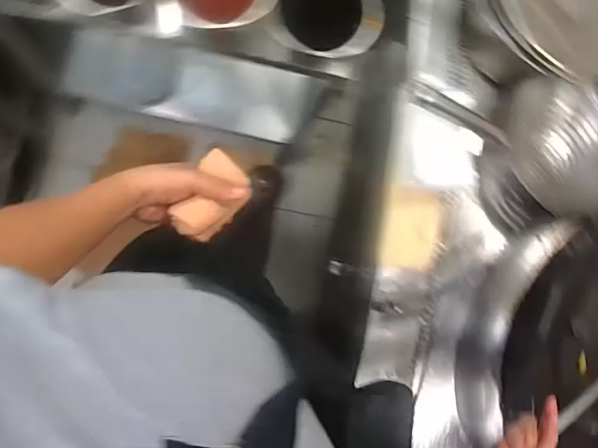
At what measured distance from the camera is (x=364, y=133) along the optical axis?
3.889 feet

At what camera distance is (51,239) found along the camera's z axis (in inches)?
17.34

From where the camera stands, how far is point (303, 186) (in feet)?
5.116

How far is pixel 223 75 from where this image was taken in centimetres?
113.7

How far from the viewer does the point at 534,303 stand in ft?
2.416

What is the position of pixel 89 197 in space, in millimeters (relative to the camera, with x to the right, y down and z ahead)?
(-210, -23, 485)

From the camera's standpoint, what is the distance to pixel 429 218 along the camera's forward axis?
2.485 feet

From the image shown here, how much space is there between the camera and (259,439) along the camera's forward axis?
0.200 meters

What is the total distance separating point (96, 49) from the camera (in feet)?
3.187

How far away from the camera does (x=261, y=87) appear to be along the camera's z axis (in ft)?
4.100
